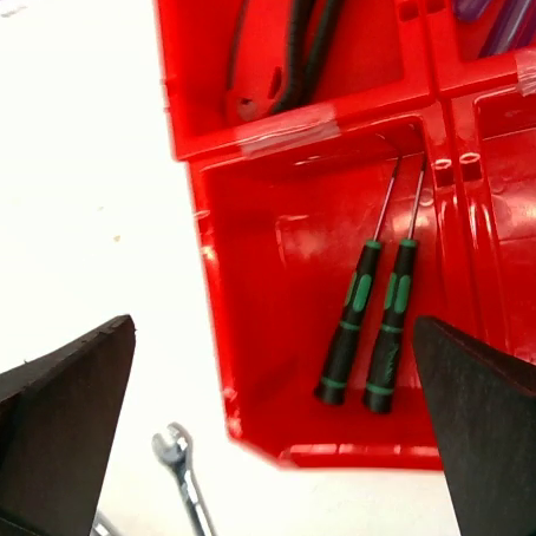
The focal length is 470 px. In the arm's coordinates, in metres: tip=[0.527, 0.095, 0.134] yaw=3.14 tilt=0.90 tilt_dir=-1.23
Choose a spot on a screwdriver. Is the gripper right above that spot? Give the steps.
Screwdriver: pixel (385, 357)
Going straight down, the gripper lands at: (358, 295)
Offset right in the picture ~ 0.015 m
Offset up in the picture ~ -0.033 m
Picture right, in the arm's axes = (cos(yaw), sin(yaw)) = (cos(3.14), sin(3.14)) = (-1.000, 0.002)
Picture up, in the arm's axes = (-sin(yaw), cos(yaw)) = (-0.002, -1.000)
Move = offset right * picture right + offset up * picture up = 0.015 * (-1.000, 0.002) + (-0.033) * (-0.002, -1.000) = (-0.015, 0.033) m
Goal = tip + move = (0.527, 0.095) + (-0.015, 0.033) = (0.512, 0.128) m
Length of the move = sqrt((-0.015)**2 + 0.033**2) = 0.036 m
Lined up (within 0.02 m)? 0.036 >= 0.02, so no
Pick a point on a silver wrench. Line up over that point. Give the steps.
Silver wrench: pixel (172, 451)
Going straight down, the gripper lands at: (358, 295)
Offset right in the picture ~ -0.139 m
Offset up in the picture ~ -0.118 m
Picture right, in the arm's axes = (cos(yaw), sin(yaw)) = (cos(3.14), sin(3.14)) = (-1.000, 0.002)
Picture up, in the arm's axes = (-sin(yaw), cos(yaw)) = (-0.002, -1.000)
Move = offset right * picture right + offset up * picture up = -0.139 * (-1.000, 0.002) + (-0.118) * (-0.002, -1.000) = (0.139, 0.118) m
Goal = tip + move = (0.527, 0.095) + (0.139, 0.118) = (0.666, 0.213) m
Length of the move = sqrt(0.139**2 + 0.118**2) = 0.182 m
Lined up already (within 0.02 m)? 0.182 >= 0.02, so no
